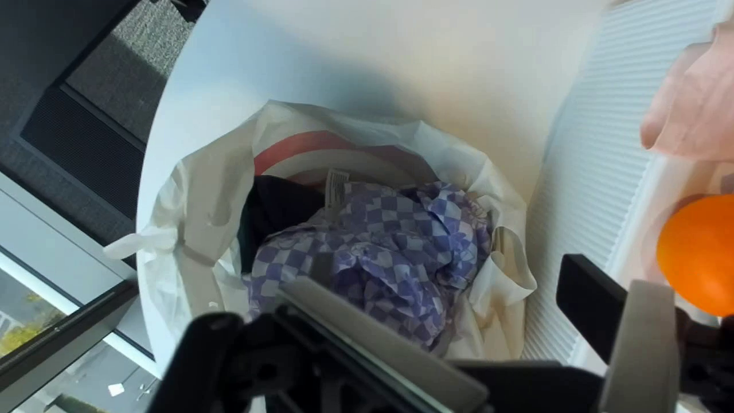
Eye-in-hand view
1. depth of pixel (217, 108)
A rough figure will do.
~45 cm
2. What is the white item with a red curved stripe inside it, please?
A plastic bag
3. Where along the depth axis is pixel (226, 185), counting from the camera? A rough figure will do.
~31 cm
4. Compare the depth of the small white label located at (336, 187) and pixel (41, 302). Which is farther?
pixel (41, 302)
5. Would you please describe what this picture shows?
An open white plastic bag holding crumpled checkered and dark fabric sits on a white surface, with black gripper parts in the foreground, a rounded orange object at the right, and a window at the lower left.
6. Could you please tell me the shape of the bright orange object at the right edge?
Rounded, like a ball
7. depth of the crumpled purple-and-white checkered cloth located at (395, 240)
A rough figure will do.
~37 cm
